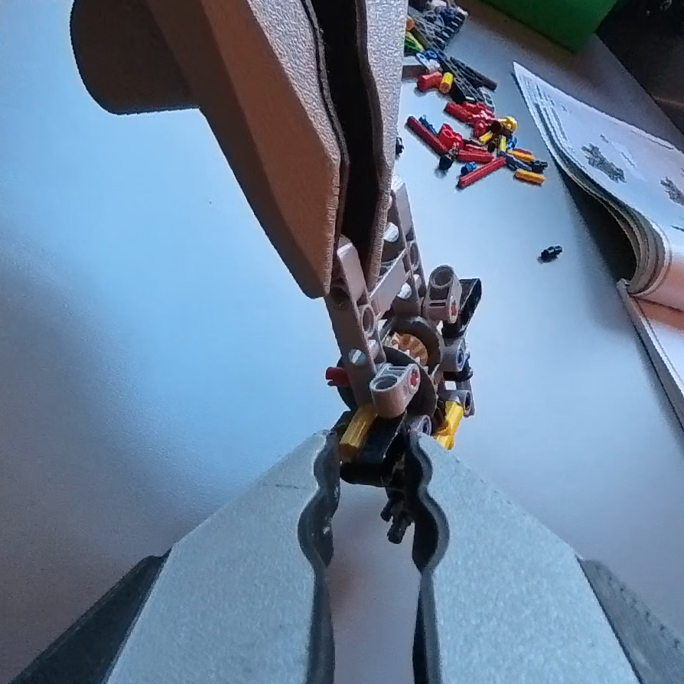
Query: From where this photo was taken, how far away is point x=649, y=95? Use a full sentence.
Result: By my estimate, point x=649, y=95 is 701 millimetres from the camera.
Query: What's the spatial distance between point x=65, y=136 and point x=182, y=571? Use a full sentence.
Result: The vector from point x=65, y=136 to point x=182, y=571 has a length of 230 millimetres.
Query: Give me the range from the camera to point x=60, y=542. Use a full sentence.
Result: The distance from the camera to point x=60, y=542 is 156 millimetres.
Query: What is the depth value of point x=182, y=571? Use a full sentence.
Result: The image puts point x=182, y=571 at a depth of 88 millimetres.
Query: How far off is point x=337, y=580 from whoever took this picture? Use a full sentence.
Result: Along the camera's viewing axis, point x=337, y=580 is 176 millimetres out.
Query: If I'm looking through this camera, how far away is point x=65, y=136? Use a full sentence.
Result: The depth of point x=65, y=136 is 274 millimetres.
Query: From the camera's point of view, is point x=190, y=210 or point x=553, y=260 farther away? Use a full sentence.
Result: Of point x=553, y=260 and point x=190, y=210, the camera is farther from point x=553, y=260.
